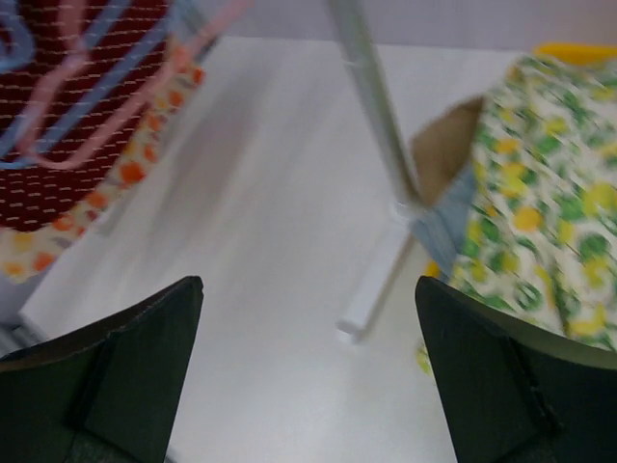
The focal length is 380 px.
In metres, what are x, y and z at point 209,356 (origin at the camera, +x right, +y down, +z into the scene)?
(-0.138, 0.162, 0.504)

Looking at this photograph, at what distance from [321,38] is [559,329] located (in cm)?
65.7

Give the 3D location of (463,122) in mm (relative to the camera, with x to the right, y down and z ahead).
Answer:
(171, -129, 426)

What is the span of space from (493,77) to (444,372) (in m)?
0.554

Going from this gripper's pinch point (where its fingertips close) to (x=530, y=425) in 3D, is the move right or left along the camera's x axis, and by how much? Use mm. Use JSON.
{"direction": "right", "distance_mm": 45}

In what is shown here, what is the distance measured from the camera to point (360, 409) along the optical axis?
41.2 centimetres

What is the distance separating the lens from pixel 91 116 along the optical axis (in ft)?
1.453

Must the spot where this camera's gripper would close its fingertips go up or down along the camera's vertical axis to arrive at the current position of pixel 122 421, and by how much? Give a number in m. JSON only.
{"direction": "down", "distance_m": 0.024}

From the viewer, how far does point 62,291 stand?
66.1 centimetres

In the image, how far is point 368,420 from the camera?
405mm

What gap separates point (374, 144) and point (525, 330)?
19.85 inches

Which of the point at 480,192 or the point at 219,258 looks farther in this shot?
the point at 219,258

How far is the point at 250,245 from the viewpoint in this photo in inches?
22.18

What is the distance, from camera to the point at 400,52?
24.98 inches

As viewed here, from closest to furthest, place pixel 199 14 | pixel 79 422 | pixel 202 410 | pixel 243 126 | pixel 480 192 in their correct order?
pixel 79 422 < pixel 480 192 < pixel 202 410 < pixel 243 126 < pixel 199 14

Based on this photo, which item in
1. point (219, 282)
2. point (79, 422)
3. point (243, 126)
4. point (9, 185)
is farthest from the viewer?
point (243, 126)

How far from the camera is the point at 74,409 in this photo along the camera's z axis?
7.0 centimetres

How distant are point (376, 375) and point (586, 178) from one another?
280mm

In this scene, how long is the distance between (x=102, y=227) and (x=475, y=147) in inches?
24.95

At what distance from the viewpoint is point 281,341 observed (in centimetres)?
47.8

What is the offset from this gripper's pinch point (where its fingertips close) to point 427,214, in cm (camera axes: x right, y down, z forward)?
(10.6, -3.8, 19.3)

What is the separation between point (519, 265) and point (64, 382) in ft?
0.966

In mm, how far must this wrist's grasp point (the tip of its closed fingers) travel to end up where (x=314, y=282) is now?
352

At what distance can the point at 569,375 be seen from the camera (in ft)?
0.203

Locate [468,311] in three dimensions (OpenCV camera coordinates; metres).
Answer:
(0.043, 0.021, 0.103)

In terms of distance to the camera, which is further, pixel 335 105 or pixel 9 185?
pixel 335 105

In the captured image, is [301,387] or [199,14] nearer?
[301,387]
